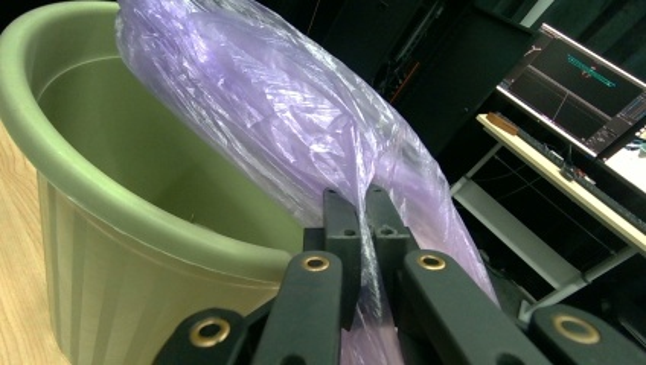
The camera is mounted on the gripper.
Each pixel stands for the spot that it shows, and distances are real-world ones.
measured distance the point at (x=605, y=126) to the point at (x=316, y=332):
1.94 meters
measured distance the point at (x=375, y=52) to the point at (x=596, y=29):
1.06 meters
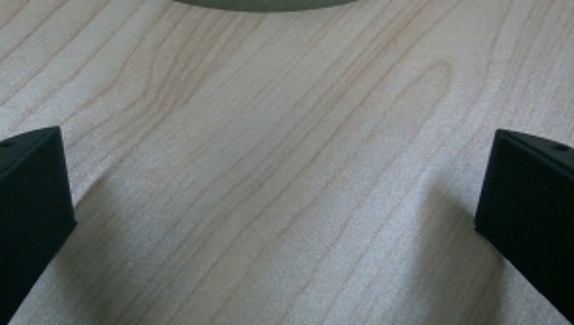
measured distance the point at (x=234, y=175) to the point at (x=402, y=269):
0.04 meters
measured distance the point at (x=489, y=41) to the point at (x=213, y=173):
0.09 meters
